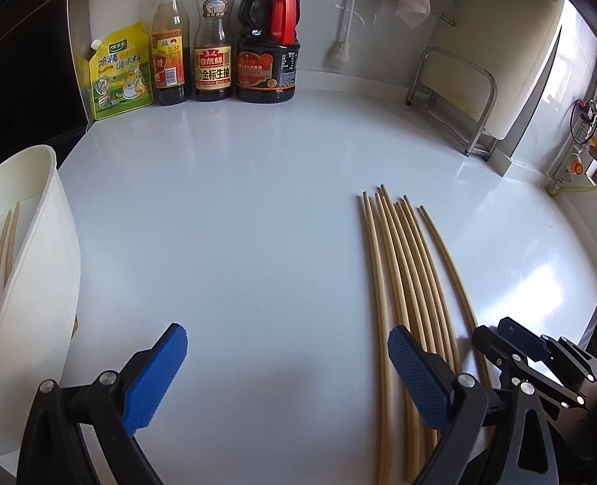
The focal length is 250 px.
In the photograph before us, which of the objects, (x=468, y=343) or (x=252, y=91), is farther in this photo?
(x=252, y=91)

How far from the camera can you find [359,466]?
0.097 meters

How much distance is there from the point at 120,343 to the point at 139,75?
0.440m

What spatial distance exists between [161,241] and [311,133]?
227mm

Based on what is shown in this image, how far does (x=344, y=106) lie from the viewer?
1.294 feet

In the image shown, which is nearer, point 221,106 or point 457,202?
point 457,202

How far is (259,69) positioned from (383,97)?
0.994 feet

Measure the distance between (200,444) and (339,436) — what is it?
78 millimetres

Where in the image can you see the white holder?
(38, 293)

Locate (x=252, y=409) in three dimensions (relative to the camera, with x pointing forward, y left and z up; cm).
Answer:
(11.4, 2.4, -9.1)

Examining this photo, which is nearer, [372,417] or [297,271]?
[372,417]

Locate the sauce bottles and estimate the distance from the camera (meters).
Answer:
(215, 50), 0.285 meters

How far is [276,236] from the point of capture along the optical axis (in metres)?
0.191

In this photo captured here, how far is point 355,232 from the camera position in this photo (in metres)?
0.205

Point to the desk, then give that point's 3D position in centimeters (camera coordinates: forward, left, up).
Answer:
[227, 227], at (19.1, 5.6, 1.2)

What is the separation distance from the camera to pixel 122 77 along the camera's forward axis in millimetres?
294

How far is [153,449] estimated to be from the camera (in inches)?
3.38

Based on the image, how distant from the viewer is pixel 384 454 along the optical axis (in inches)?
3.96

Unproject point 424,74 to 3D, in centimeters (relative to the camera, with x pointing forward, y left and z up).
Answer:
(41.2, -27.9, 37.2)

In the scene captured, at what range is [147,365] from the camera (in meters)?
0.070
